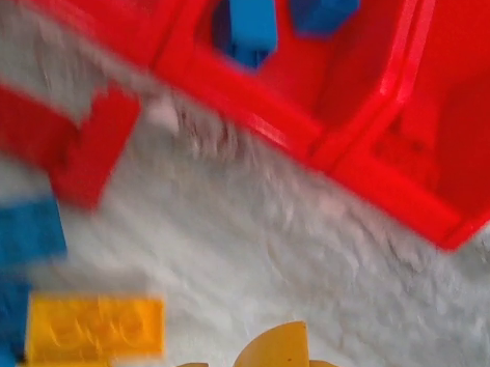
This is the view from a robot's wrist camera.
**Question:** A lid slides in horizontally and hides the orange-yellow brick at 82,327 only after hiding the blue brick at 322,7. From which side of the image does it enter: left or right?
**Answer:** right

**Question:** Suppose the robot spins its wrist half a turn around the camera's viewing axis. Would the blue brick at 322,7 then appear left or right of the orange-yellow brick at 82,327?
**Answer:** left

